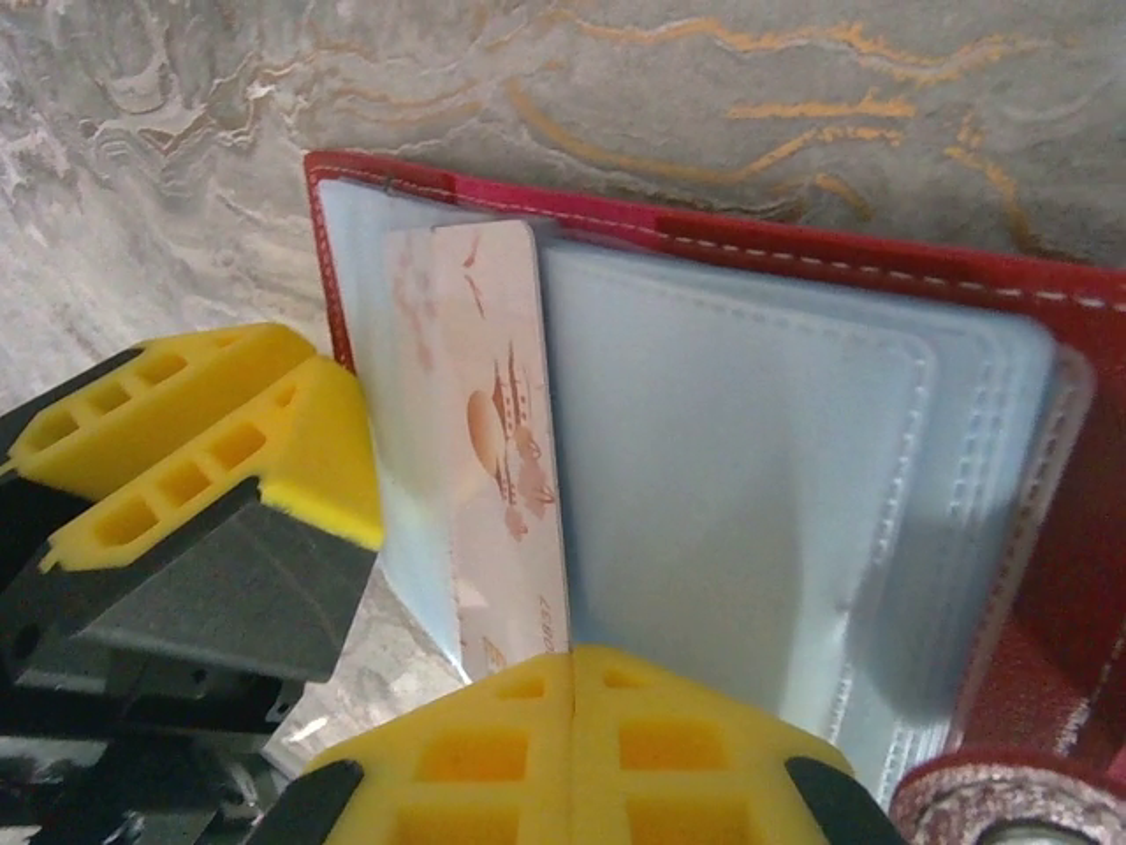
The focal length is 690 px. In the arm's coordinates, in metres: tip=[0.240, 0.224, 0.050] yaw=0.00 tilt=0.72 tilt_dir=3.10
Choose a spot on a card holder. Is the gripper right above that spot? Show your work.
Card holder: pixel (738, 238)
Where the gripper would land: (619, 642)
Gap right in the image ≈ 0.004 m
Gap up in the image ≈ 0.056 m
Image right, in the arm's axes = (cos(yaw), sin(yaw)) = (cos(0.00), sin(0.00)) = (1.000, 0.000)
Image up, in the arm's axes = (-sin(yaw), cos(yaw)) = (0.000, 1.000)
Move = gap right × image right + gap up × image up = 0.004 × (1.000, 0.000) + 0.056 × (0.000, 1.000) = (0.004, 0.056) m
Target = tip + move = (0.240, 0.224) + (0.004, 0.056) = (0.244, 0.280) m
Length of the move = √(0.004² + 0.056²) = 0.056 m
Lined up (within 0.02 m)? 0.056 ≥ 0.02, so no
